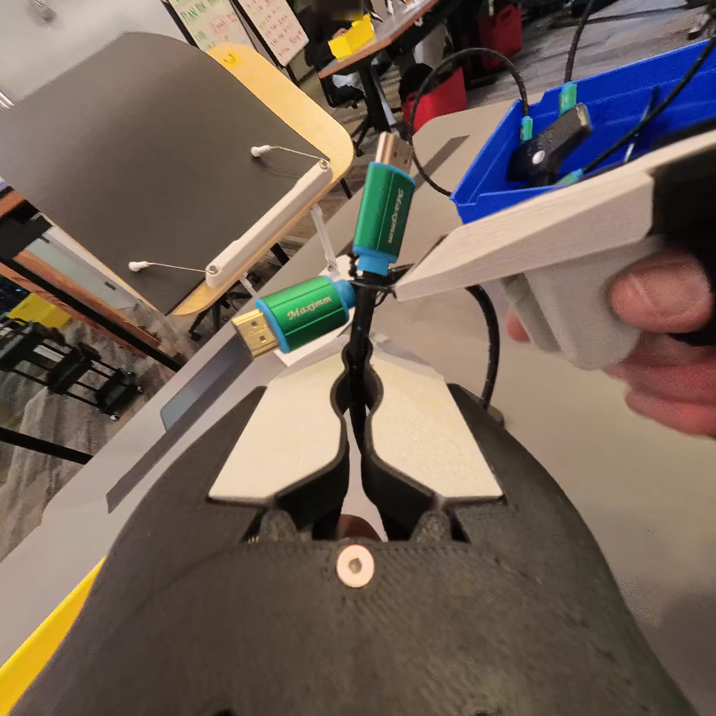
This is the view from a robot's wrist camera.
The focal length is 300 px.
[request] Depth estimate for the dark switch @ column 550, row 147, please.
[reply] 35.4 cm
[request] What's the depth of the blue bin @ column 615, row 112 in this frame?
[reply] 35.8 cm
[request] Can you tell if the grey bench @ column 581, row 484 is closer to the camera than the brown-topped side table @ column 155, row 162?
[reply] yes
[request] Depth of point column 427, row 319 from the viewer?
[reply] 39.2 cm
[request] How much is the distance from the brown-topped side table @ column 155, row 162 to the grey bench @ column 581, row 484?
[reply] 55.0 cm
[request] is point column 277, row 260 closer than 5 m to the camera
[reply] yes
